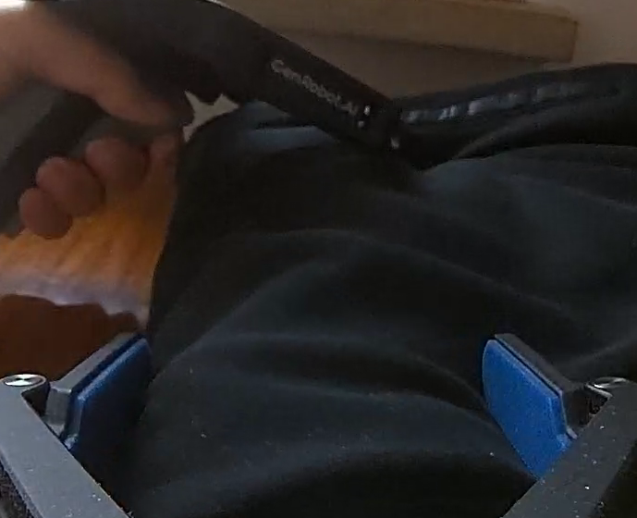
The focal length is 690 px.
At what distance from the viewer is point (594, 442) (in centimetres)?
7.7

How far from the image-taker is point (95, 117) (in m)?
0.216

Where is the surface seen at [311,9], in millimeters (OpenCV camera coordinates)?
(-4, -127, 334)

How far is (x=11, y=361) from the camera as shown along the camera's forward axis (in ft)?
0.753

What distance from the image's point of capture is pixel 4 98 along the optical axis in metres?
0.203

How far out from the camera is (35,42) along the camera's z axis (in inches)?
7.63

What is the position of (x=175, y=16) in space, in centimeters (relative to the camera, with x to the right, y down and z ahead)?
(-4.3, -7.1, 19.1)

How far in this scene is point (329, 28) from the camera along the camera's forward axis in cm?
33.9

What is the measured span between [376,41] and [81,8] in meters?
0.198

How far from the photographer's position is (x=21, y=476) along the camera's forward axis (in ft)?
0.229

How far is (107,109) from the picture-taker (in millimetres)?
207

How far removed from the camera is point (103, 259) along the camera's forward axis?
0.968 feet

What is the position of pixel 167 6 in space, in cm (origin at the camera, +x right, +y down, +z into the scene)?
(-4.5, -7.3, 18.9)
